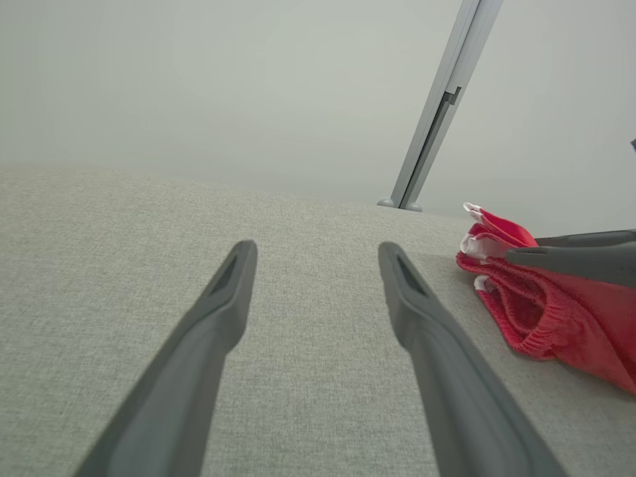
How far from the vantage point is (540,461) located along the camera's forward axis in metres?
0.048

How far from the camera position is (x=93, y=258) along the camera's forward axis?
0.255 m

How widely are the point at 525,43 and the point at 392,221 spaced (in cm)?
48.3

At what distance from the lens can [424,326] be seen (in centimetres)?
7.5

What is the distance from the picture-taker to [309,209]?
389 millimetres

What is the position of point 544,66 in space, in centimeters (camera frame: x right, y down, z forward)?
(44.0, -33.4, 59.0)

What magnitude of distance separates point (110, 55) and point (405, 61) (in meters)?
0.534

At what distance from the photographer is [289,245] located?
312 mm

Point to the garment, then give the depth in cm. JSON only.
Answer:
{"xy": [580, 324], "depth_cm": 22.7}

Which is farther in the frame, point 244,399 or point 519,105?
point 519,105

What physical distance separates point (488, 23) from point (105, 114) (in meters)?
0.740

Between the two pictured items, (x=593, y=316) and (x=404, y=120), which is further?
(x=404, y=120)

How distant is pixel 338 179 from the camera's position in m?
0.717

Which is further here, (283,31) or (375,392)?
(283,31)

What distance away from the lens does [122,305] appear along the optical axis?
0.731 ft

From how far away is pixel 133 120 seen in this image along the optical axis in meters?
0.634

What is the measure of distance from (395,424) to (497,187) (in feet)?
2.318

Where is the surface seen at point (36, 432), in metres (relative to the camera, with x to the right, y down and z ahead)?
(-0.136, 0.094, 0.155)
